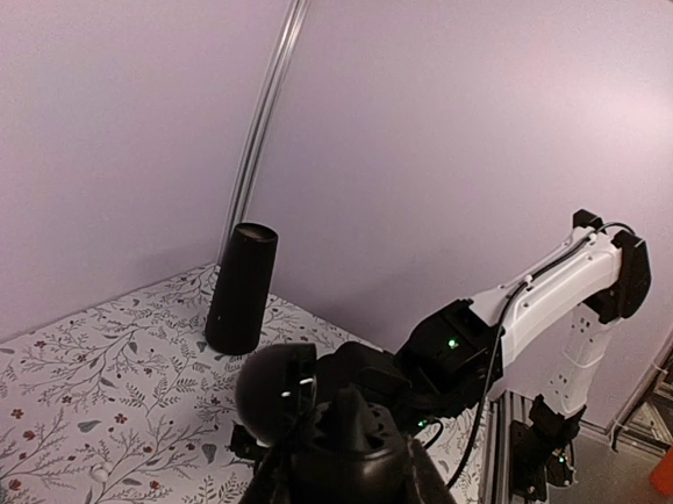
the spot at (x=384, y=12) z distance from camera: 0.725 metres
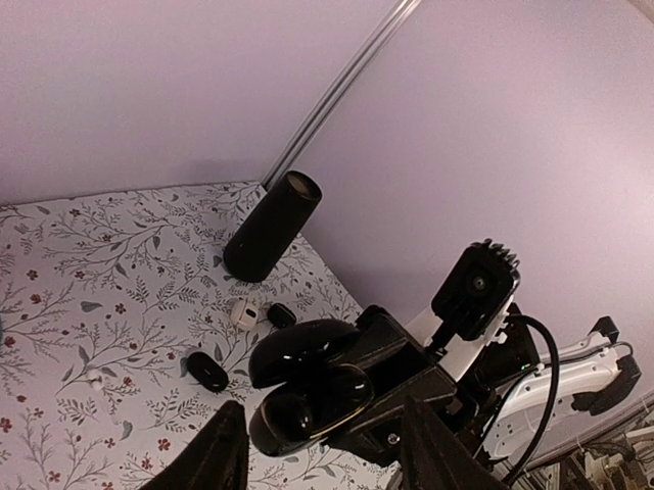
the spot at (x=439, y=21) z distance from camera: 0.636 metres
